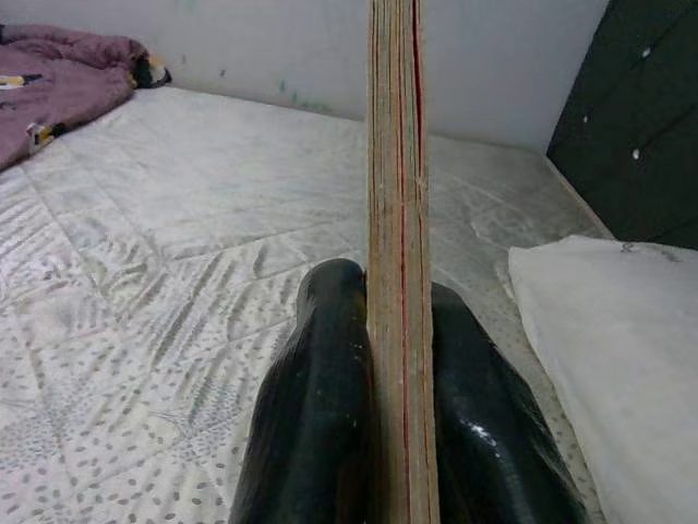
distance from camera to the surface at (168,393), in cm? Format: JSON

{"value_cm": 47.4}

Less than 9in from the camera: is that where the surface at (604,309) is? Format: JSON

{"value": false}

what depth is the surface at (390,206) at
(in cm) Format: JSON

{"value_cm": 7.4}

